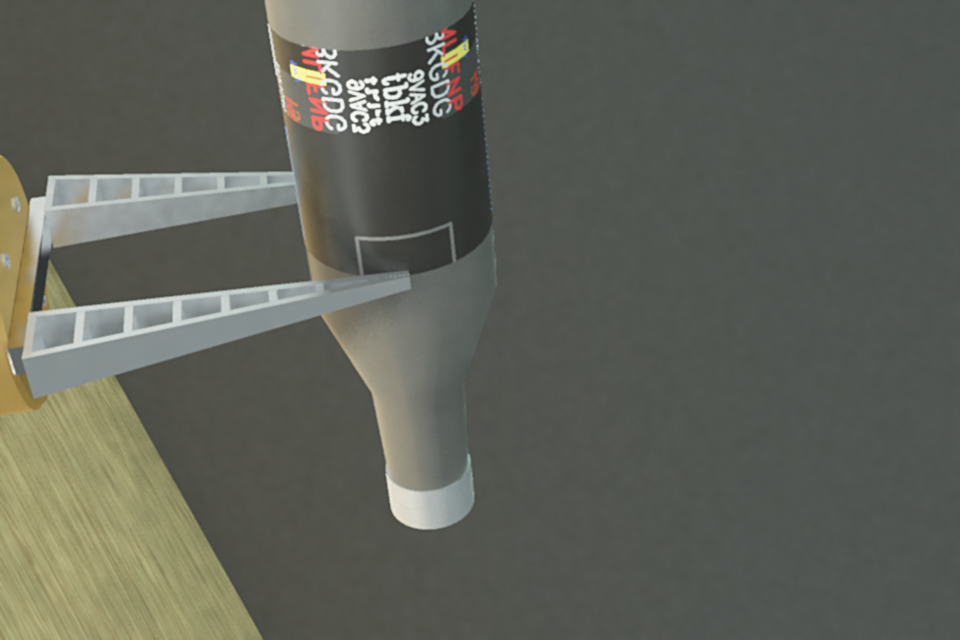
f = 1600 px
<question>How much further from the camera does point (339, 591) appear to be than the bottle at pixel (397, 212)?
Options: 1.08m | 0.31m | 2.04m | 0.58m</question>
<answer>1.08m</answer>
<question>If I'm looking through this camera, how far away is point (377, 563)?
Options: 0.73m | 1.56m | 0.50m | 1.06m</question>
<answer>1.56m</answer>
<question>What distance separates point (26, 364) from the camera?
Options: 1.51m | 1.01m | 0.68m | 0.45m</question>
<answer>0.45m</answer>
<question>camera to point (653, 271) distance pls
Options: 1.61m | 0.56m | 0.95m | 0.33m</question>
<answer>1.61m</answer>
